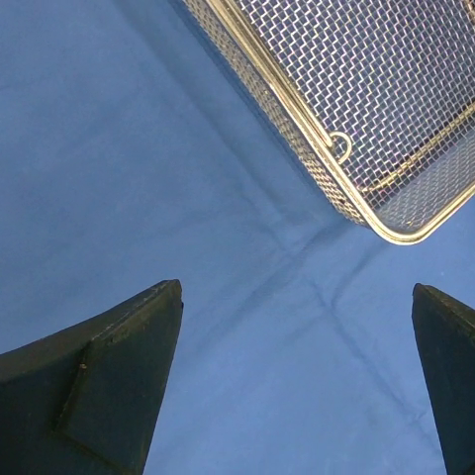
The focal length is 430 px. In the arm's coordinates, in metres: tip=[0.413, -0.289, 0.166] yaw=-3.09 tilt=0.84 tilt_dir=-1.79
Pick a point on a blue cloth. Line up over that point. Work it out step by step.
Blue cloth: pixel (91, 175)
Where the gripper would land: (237, 253)
Offset right in the picture ≈ -0.086 m
Offset up in the picture ≈ 0.048 m
Picture right, in the arm's axes = (cos(yaw), sin(yaw)) = (cos(-3.09), sin(-3.09)) = (-0.999, -0.052)
Picture up, in the arm's axes = (-sin(yaw), cos(yaw)) = (0.052, -0.999)
Move = offset right · picture right + offset up · picture up = -0.086 · (-0.999, -0.052) + 0.048 · (0.052, -0.999) = (0.088, -0.043) m
Goal = tip + move = (0.413, -0.289) + (0.088, -0.043) = (0.501, -0.332) m
Length of the move = √(0.088² + (-0.043)²) = 0.098 m
Lined up already (within 0.02 m)? 0.098 ≥ 0.02, so no
